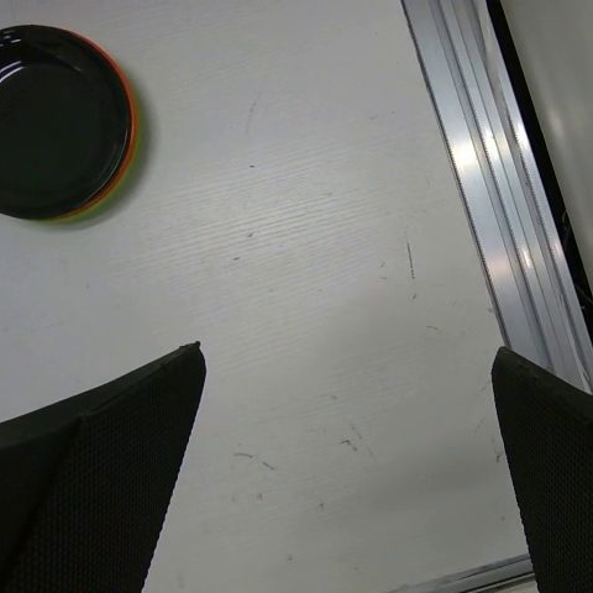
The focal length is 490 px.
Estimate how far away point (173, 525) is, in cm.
39.7
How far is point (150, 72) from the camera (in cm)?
40.2
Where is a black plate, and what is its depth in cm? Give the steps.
Location: (52, 108)
Edge pixels: (53, 27), (53, 216)
Span in the image = 216 - 27 = 189 px
Real span ~ 14.6 cm
Depth = focal length * real span / span in the image = 490 * 14.6 / 189 = 37.9 cm
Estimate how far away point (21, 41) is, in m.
0.372
